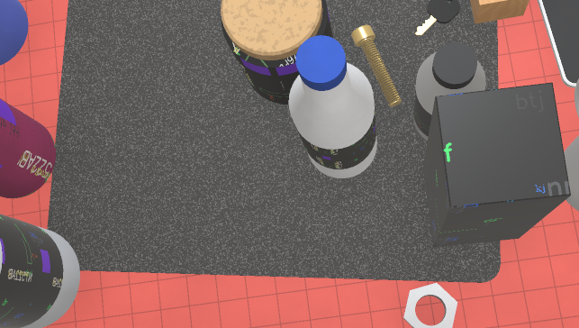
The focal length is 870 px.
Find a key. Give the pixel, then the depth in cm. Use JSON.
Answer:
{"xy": [439, 11], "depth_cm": 75.9}

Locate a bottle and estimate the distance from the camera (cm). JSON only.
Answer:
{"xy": [333, 109], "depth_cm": 57.6}

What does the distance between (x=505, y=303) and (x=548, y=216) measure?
0.080 meters

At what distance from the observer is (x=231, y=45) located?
659 millimetres

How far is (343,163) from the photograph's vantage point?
2.240ft

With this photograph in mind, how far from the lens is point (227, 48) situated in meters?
0.779

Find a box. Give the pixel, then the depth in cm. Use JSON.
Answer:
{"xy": [493, 164], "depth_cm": 51.5}

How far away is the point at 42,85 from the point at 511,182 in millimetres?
461

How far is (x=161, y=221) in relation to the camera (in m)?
0.754

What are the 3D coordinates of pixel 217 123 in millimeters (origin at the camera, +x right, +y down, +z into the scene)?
(-63, -35, 766)

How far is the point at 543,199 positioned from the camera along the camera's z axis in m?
0.513

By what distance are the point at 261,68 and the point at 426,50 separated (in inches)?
6.75

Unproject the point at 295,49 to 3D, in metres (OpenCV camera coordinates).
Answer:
(0.005, -0.084, 0.637)

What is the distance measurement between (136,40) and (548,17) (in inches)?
14.26

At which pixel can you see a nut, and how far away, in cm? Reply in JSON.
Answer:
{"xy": [446, 302], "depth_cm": 69.5}

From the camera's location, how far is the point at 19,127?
0.697 meters

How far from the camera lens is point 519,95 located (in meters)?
0.521

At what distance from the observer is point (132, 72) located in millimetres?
785
